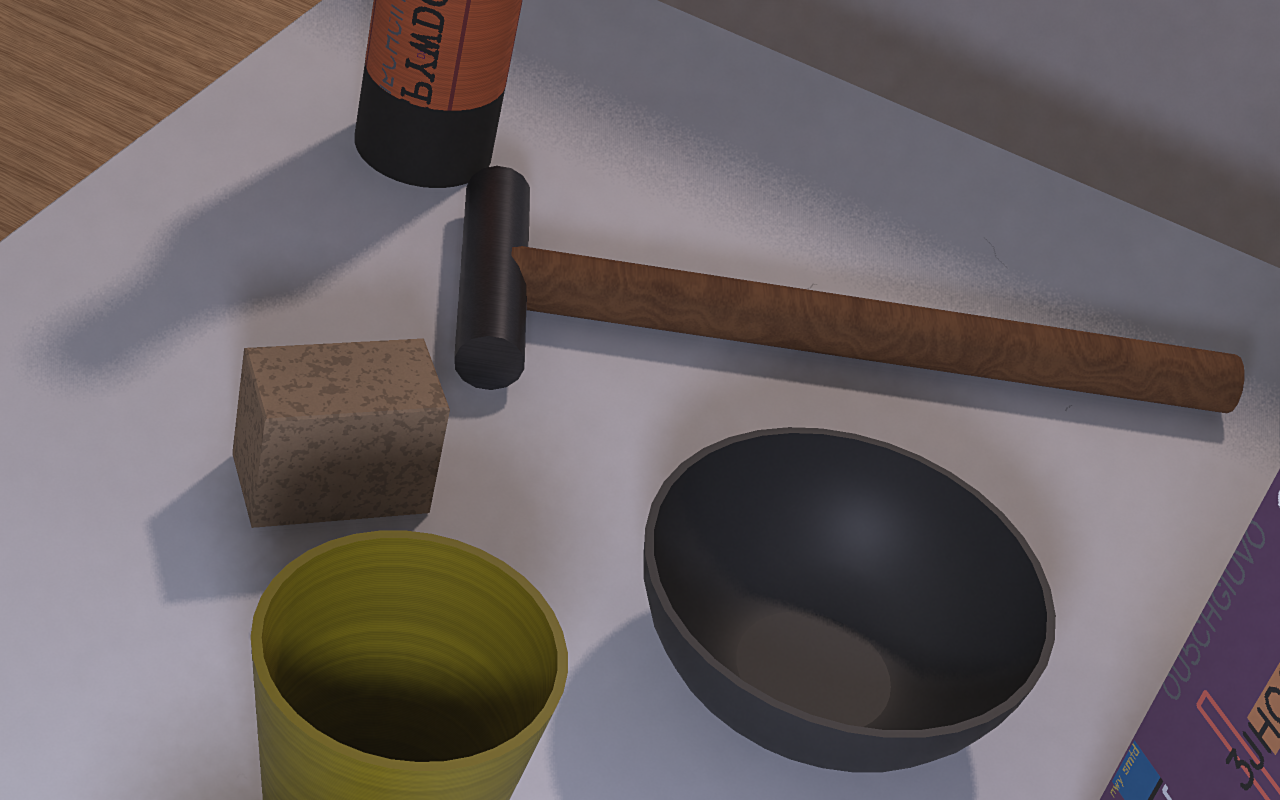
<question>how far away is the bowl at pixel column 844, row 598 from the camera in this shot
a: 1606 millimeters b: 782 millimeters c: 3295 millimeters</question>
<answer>b: 782 millimeters</answer>
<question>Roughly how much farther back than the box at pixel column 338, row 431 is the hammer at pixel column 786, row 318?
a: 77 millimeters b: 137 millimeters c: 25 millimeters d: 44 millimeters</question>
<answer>b: 137 millimeters</answer>
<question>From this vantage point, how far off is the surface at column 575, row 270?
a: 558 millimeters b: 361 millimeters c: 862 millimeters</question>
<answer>c: 862 millimeters</answer>
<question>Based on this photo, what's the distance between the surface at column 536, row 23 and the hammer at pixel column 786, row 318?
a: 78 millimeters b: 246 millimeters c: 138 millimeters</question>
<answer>b: 246 millimeters</answer>
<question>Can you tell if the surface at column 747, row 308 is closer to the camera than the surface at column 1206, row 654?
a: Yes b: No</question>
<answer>b: No</answer>
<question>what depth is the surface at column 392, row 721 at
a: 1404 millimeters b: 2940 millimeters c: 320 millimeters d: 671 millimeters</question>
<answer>d: 671 millimeters</answer>
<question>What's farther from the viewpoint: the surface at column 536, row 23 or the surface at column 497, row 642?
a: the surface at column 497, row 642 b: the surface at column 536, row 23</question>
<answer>b: the surface at column 536, row 23</answer>
